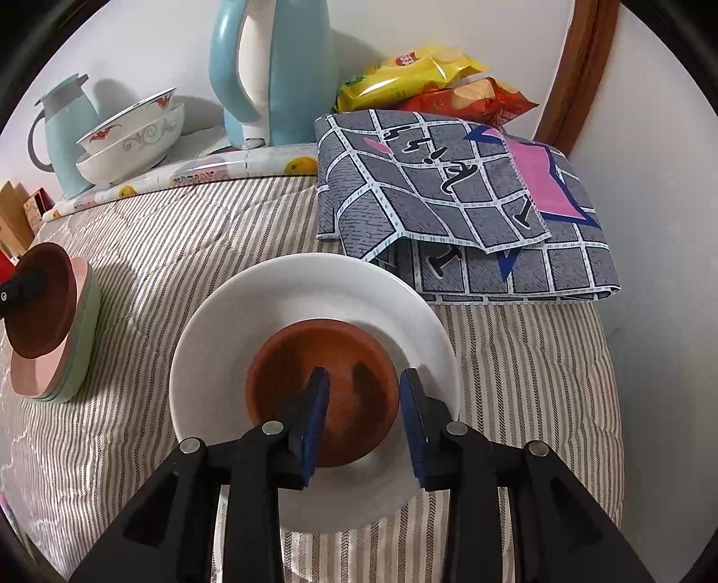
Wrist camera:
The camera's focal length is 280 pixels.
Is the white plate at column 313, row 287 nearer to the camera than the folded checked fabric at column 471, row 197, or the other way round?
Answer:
white plate
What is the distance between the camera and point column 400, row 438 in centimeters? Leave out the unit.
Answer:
11.4
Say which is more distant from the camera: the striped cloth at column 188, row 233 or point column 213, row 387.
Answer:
striped cloth at column 188, row 233
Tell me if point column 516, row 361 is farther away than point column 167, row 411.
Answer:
Yep.
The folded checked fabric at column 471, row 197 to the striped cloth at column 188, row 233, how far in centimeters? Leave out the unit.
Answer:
25.3
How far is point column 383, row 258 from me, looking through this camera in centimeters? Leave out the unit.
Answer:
18.9
